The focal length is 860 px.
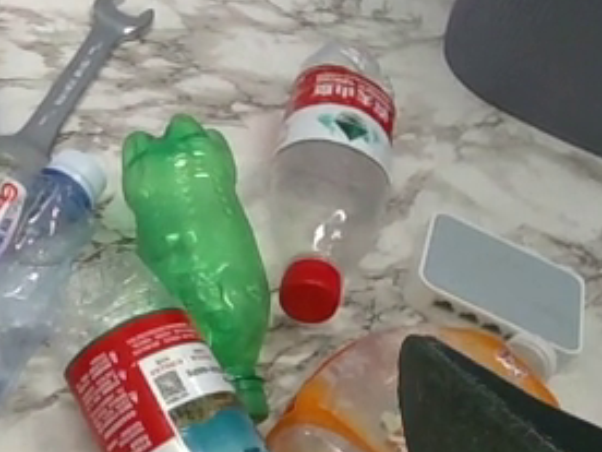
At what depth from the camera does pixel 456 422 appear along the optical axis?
0.402 feet

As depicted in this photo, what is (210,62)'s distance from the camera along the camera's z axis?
60.4 cm

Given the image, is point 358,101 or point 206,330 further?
point 358,101

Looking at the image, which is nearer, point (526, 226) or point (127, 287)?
point (127, 287)

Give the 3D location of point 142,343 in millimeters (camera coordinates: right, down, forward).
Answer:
(-66, 49, 348)

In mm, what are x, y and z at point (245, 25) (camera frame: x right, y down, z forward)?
(-43, -151, 648)

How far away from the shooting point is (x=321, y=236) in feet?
1.507

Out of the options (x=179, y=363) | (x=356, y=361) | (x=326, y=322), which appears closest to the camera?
(x=179, y=363)

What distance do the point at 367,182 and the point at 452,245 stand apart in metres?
0.074

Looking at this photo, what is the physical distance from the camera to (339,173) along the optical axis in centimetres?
48.8

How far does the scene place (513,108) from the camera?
0.692 metres

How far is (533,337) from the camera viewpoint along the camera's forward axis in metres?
0.502

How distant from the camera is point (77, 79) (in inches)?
21.03

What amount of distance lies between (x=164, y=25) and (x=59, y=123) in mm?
145

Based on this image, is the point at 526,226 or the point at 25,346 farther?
the point at 526,226

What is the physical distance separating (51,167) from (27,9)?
188mm

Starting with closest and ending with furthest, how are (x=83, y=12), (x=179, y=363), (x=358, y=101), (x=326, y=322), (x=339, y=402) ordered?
(x=179, y=363)
(x=339, y=402)
(x=326, y=322)
(x=358, y=101)
(x=83, y=12)

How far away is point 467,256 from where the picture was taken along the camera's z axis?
20.86 inches

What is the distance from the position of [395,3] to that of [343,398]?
45.5 centimetres

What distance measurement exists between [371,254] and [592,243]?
18.2cm

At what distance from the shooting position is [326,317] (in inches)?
17.61

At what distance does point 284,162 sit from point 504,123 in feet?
0.834

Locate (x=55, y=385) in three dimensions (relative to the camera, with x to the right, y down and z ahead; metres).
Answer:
(-0.116, 0.076, 0.393)
